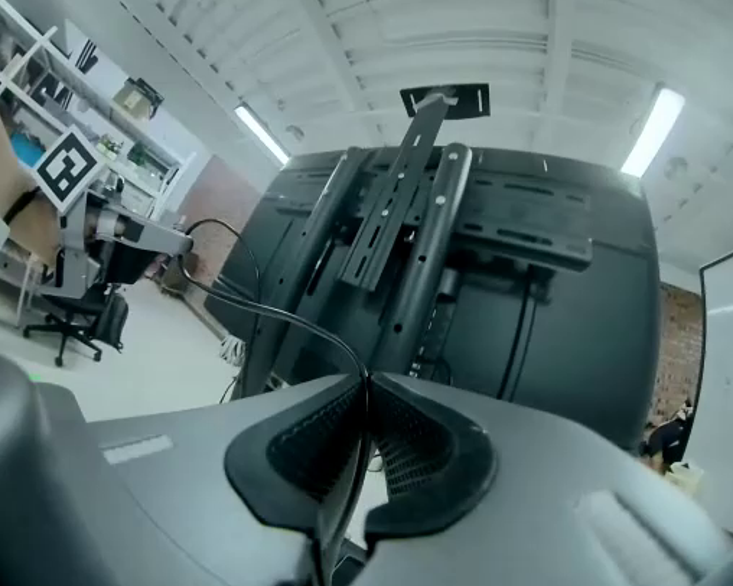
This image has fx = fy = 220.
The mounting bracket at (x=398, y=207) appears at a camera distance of 35.8 cm.
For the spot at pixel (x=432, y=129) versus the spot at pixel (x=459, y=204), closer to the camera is the spot at pixel (x=459, y=204).
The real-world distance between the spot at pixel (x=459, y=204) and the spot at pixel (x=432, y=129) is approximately 24.8 cm.
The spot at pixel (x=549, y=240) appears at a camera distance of 25.0 cm.
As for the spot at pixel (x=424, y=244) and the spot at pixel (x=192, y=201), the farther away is the spot at pixel (x=192, y=201).
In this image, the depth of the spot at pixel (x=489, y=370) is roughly 31.0 cm.
